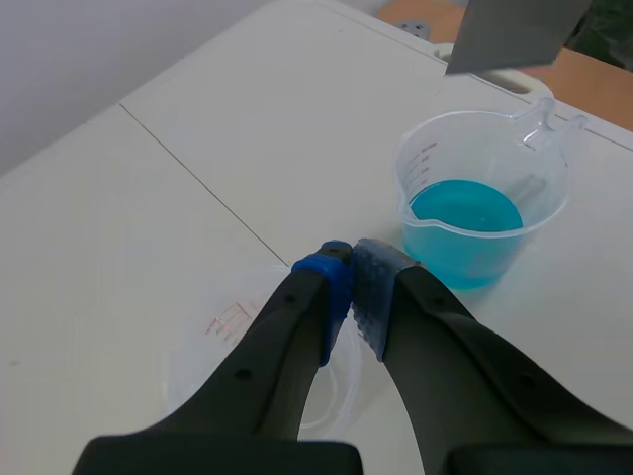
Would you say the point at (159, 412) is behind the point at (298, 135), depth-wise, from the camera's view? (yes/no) no
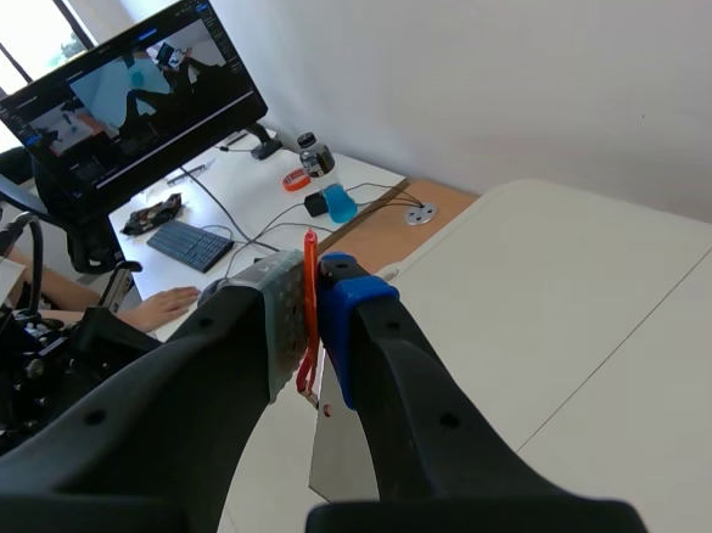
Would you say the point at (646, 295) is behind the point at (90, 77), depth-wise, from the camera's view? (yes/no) no
